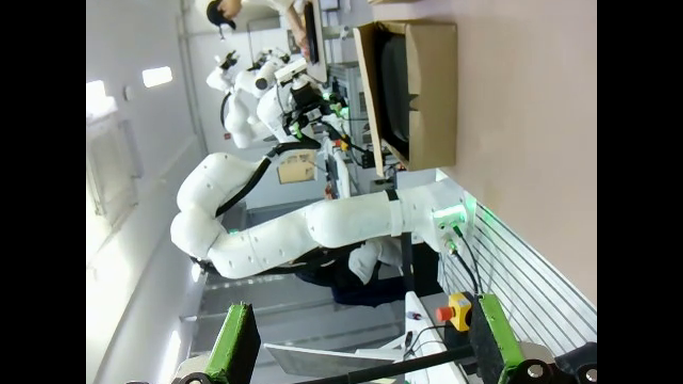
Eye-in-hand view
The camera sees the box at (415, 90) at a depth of 58 centimetres.
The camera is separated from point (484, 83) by 51 centimetres.
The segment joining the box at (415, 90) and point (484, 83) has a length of 11 centimetres.
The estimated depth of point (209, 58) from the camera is 522 centimetres.
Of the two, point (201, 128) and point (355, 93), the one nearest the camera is point (355, 93).
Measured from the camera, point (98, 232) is 247 centimetres away.
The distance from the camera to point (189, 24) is 499 centimetres.
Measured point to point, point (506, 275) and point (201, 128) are 551 centimetres apart.
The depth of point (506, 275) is 78 centimetres.
